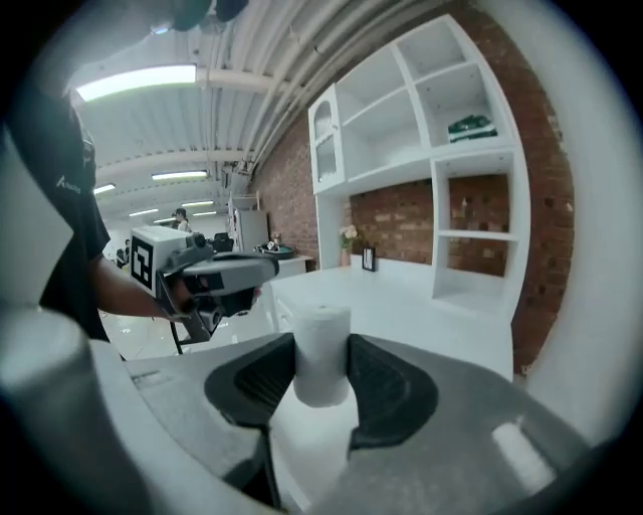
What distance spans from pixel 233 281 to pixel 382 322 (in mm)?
453

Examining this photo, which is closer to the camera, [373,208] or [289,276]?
[373,208]

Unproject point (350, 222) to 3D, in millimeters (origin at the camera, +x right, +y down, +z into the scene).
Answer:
(215, -276, 1217)

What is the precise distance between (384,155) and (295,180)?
1.392m

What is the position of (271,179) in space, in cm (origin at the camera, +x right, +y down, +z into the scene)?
(-98.6, -145.9, 261.9)

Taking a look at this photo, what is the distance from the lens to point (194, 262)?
0.166 metres

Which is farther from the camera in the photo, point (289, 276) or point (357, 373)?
point (289, 276)

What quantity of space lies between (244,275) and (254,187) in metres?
4.441

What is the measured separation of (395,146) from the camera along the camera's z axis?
2.346 ft

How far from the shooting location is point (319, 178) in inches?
36.76

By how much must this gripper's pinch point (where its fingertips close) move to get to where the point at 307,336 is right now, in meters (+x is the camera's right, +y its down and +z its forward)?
(-0.004, 0.001, -0.011)

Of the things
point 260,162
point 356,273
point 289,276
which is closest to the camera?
point 356,273

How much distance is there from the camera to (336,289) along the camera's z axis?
74.4 cm

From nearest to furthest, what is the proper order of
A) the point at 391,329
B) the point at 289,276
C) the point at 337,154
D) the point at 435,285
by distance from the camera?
the point at 391,329
the point at 435,285
the point at 337,154
the point at 289,276

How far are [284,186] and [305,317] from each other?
8.038 feet

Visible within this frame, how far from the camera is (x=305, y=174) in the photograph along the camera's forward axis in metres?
1.677

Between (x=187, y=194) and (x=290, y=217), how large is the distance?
4.568 metres

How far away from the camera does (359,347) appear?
90 millimetres

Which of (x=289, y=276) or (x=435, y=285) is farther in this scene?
(x=289, y=276)

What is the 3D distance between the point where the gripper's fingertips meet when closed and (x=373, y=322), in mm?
416

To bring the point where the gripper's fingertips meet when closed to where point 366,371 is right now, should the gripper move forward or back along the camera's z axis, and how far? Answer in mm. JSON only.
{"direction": "back", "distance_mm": 27}

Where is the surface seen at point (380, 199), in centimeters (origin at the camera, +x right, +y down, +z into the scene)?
(38.1, -38.4, 95.8)

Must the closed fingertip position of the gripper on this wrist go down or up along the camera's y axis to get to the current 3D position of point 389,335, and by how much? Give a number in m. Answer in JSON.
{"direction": "down", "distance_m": 0.171}

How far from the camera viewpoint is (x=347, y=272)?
101.6 cm

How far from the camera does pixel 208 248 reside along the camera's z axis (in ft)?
0.657

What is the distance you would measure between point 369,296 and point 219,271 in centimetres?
60.8

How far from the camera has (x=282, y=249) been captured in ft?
5.896
